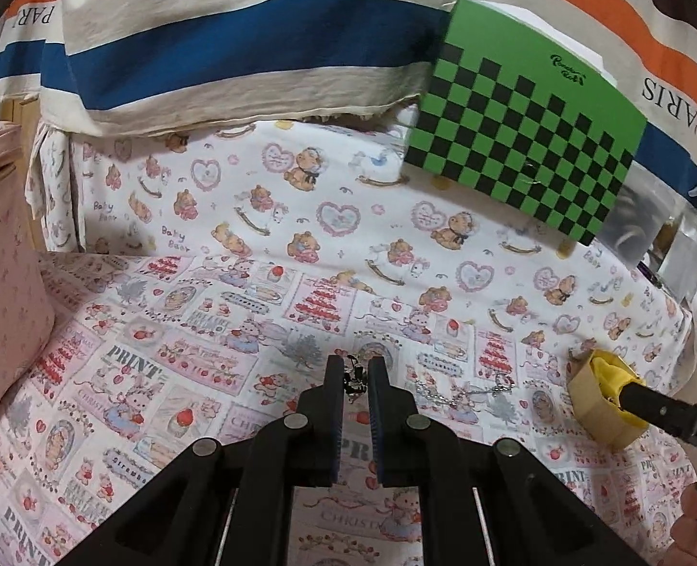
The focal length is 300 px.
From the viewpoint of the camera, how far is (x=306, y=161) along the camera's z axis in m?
0.224

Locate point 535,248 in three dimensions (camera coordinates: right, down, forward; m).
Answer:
(0.167, -0.032, 0.225)

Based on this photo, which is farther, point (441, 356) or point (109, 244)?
point (109, 244)

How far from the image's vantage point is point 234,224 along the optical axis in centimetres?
26.9

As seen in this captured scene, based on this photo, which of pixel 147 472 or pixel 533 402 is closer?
pixel 147 472

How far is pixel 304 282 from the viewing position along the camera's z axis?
0.279 meters

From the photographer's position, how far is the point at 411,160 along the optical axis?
0.189 metres

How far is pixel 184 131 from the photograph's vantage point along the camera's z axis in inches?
8.16

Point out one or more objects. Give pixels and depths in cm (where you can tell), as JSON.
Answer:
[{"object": "silver chain", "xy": [454, 400]}, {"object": "cloth", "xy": [209, 332], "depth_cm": 20.6}]

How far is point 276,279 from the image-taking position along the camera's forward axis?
0.275 m

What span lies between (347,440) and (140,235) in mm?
325

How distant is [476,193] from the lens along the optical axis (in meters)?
0.211

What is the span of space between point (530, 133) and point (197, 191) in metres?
0.289

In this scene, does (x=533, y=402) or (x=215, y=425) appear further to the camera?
(x=533, y=402)

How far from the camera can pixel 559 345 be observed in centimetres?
27.9

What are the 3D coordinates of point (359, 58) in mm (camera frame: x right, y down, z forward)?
(9, -180, 188)

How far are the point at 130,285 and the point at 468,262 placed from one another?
1.059 feet

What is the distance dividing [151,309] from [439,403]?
9.77 inches
